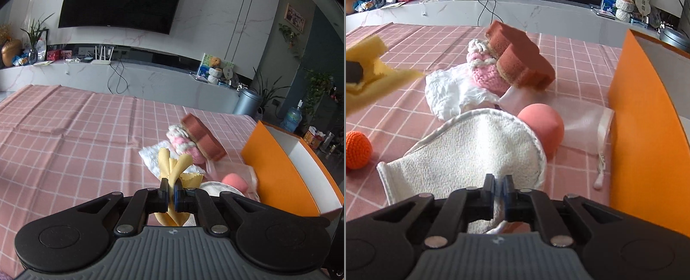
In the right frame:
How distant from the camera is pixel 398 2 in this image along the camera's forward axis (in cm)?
140.2

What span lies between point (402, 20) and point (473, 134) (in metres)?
1.795

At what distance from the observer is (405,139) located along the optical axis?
0.232 m

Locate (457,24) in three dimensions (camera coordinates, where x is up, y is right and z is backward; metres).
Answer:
(0.848, -0.432, -1.381)

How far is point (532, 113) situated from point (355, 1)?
2.342 metres

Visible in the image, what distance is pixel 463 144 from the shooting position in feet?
0.523

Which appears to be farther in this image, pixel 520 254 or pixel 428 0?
pixel 428 0

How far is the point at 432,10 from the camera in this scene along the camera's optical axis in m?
1.314

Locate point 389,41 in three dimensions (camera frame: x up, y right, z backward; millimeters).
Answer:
(258, -336, -450)

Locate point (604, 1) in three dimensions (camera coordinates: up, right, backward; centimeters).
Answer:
(101.9, 67.9, -128.0)

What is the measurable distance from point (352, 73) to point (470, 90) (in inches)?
6.22

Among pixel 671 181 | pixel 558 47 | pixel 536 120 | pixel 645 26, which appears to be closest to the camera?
pixel 671 181

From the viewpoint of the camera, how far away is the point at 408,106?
275 mm

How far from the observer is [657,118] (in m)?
0.129

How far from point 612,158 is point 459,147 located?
16.9 cm

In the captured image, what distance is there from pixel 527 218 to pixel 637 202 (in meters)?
0.090

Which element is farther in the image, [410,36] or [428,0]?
[428,0]

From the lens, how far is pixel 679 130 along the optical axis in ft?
0.315

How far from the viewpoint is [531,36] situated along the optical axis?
48.0 cm

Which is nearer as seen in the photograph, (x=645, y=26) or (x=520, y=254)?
(x=520, y=254)

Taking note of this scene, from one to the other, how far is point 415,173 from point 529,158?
0.087 m

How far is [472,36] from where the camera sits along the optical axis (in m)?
0.464

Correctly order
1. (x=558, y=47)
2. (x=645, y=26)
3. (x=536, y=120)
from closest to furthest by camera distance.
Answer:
(x=536, y=120) < (x=558, y=47) < (x=645, y=26)
